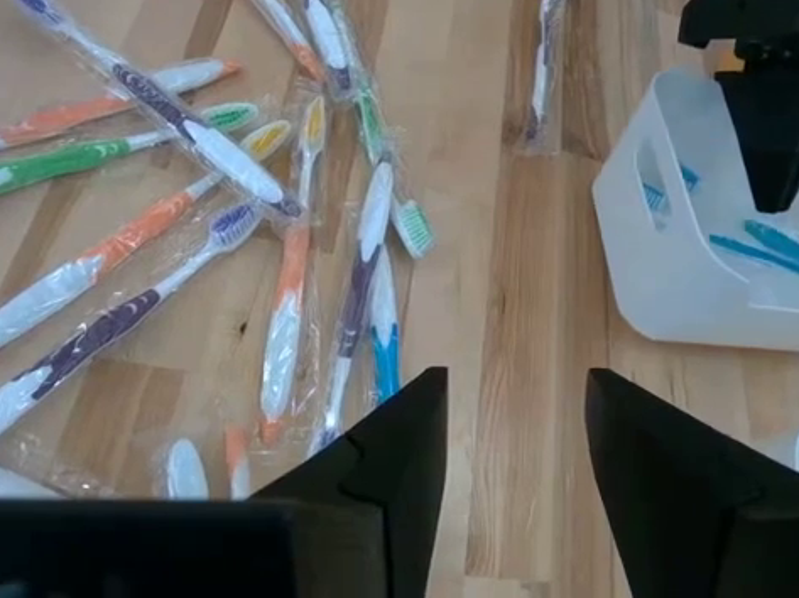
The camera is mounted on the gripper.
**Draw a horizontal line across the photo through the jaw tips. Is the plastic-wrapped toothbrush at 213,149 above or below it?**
In the photo, the plastic-wrapped toothbrush at 213,149 is above the jaw tips.

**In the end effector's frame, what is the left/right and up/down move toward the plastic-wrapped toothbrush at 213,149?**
Shift 13.4 cm to the left and 3.0 cm up.

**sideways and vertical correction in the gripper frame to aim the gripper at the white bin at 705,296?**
The in-plane displacement from the gripper axis to the white bin at 705,296 amounts to 10.6 cm to the right and 3.8 cm down.

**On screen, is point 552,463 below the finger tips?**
Yes.

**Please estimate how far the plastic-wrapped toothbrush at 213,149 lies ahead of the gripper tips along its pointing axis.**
Roughly 17.8 cm.

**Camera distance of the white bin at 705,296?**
About 26.7 cm.

